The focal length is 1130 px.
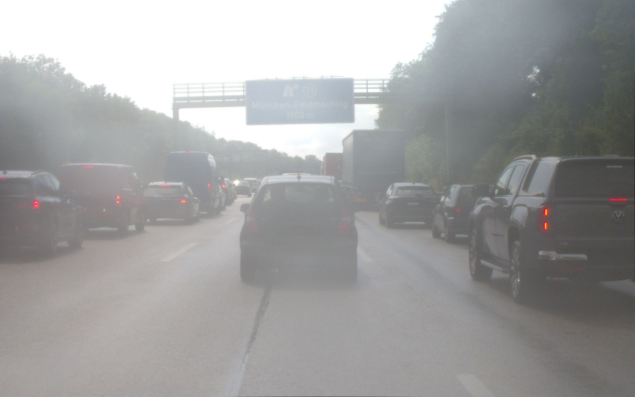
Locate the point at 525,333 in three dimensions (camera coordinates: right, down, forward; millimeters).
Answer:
(2065, 1352, 11122)

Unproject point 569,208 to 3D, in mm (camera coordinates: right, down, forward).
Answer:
(2819, 159, 12603)

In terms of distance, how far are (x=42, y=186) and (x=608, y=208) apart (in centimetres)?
1209

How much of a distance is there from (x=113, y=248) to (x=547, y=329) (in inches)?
576

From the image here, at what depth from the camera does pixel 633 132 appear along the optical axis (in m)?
43.5

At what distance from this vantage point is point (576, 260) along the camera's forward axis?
12559 mm

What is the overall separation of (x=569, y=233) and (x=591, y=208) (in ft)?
1.21

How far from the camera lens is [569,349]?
10.3 meters

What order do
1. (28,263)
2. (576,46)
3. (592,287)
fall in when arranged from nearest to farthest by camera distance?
(592,287), (28,263), (576,46)

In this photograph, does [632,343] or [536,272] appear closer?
[632,343]

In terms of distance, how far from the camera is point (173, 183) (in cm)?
3771

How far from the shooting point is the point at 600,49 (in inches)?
2167

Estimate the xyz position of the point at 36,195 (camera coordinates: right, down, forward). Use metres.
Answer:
(-5.23, 0.01, 21.28)

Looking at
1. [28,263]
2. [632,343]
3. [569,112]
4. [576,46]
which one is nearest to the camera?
[632,343]

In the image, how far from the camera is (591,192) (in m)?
12.6

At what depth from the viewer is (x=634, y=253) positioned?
1262cm

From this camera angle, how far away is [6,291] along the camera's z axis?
14.8 m

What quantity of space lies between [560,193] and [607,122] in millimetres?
40692

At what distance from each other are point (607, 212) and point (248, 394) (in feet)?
20.0

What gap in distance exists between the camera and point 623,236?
1257 cm

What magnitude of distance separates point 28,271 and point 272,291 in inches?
190

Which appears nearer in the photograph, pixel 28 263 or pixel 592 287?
pixel 592 287

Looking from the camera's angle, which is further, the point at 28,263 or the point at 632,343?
the point at 28,263
